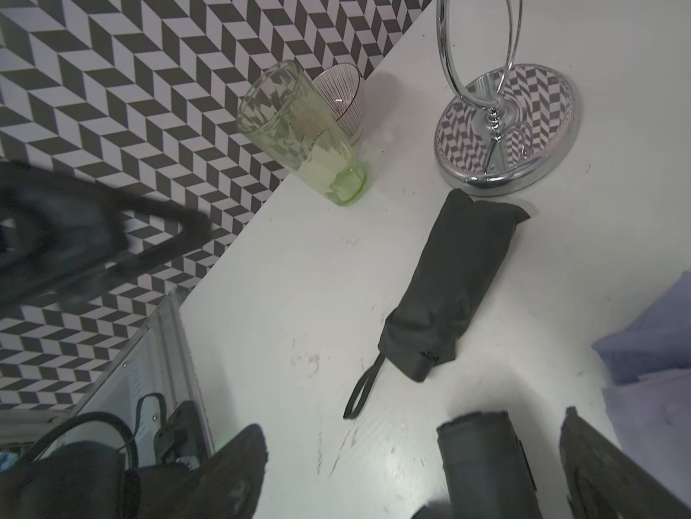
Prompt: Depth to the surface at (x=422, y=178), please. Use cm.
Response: about 34.7 cm

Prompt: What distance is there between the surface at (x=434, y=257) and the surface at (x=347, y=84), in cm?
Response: about 30.8 cm

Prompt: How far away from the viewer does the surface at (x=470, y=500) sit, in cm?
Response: about 16.4 cm

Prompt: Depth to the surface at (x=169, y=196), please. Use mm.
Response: about 471 mm

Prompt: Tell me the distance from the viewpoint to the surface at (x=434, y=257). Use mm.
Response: about 263 mm

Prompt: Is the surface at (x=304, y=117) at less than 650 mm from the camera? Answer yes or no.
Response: yes

